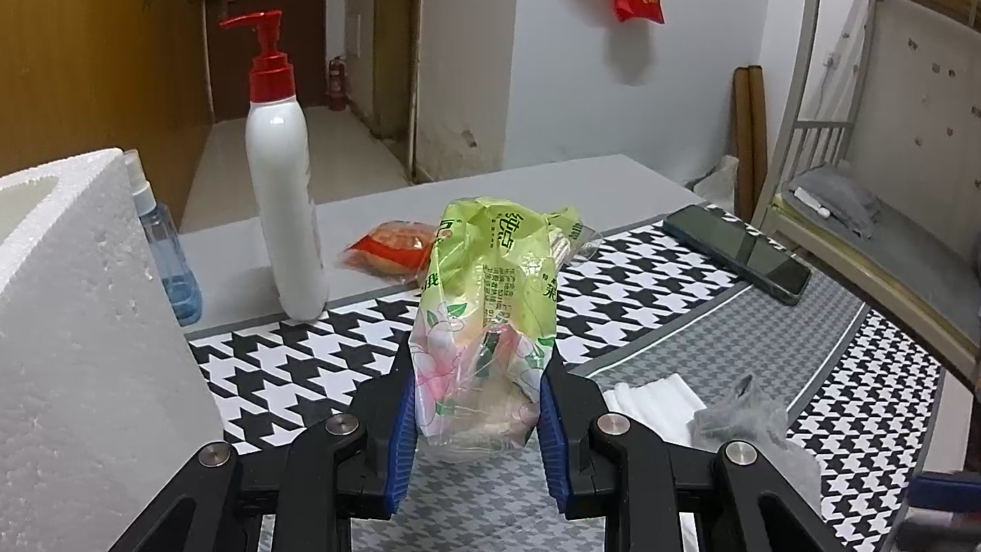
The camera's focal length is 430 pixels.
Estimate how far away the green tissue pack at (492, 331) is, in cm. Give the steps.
Physical size ≈ 3.6 cm
Opposite edges: (416, 314), (554, 346)
Size in the image = √((554 - 416)² + (346 - 314)²) = 142 px
Distance = focal length · physical size / size in the image = 430 · 3.6 / 142 = 10.9 cm
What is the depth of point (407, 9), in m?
2.40
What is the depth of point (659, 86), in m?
1.60
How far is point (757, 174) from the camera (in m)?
1.95
